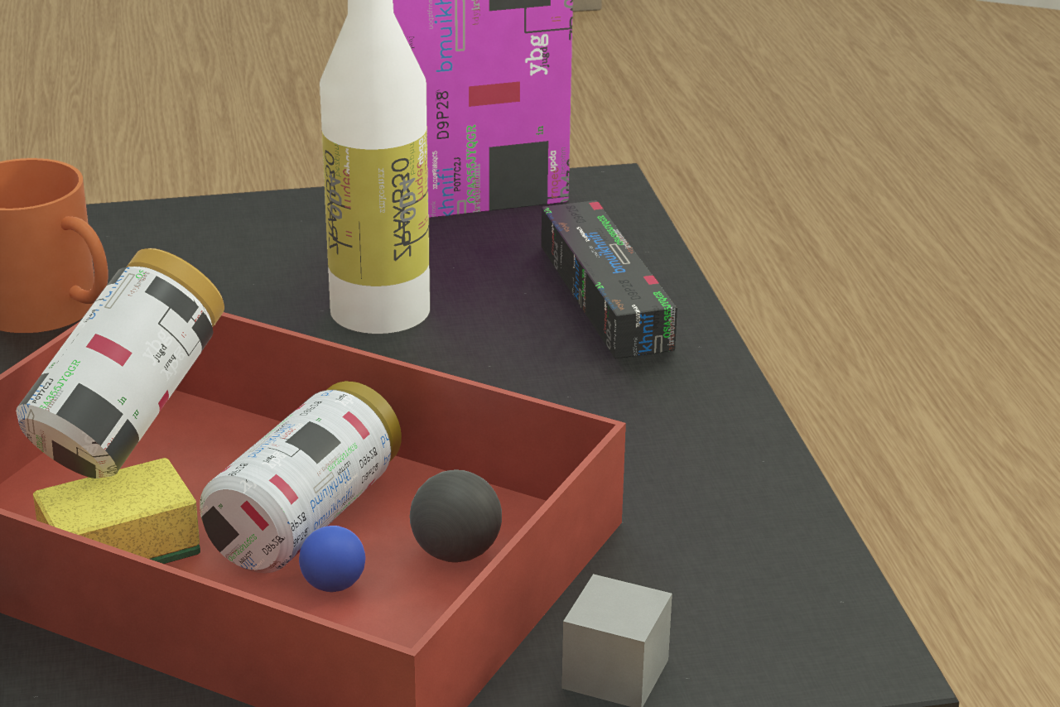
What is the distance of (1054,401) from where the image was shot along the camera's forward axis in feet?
9.700

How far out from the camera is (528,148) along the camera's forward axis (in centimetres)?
163.1

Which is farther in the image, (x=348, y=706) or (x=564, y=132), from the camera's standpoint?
(x=564, y=132)

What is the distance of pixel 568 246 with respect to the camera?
4.966 ft

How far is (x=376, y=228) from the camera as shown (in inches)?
55.96

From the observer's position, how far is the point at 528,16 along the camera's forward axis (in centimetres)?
157.3

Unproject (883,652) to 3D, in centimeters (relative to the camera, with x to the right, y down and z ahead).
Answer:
(20.6, 17.5, 114.1)

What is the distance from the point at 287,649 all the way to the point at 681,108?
297.4cm

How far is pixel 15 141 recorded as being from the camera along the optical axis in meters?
3.754

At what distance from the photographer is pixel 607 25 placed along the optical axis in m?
4.338

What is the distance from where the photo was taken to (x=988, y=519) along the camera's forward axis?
268.2 centimetres

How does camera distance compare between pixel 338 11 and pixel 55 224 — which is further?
pixel 338 11

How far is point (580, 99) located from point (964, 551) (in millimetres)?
1629

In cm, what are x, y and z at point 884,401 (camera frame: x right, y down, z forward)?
(53.5, 7.3, 294.9)

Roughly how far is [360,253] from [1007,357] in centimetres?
185.7

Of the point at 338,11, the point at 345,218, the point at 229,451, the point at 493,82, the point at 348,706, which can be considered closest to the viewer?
the point at 348,706

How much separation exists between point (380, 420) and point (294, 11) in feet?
10.775
